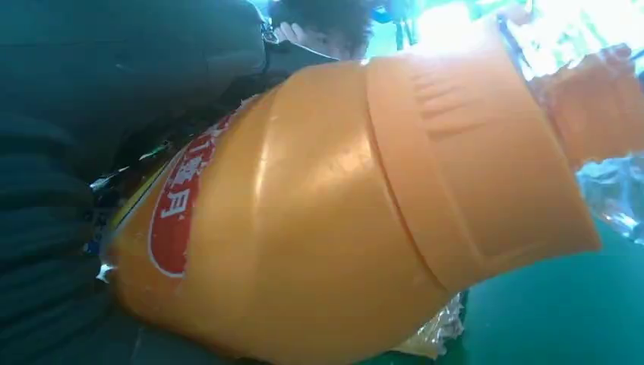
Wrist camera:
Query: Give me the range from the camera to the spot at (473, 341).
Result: 0.195 meters
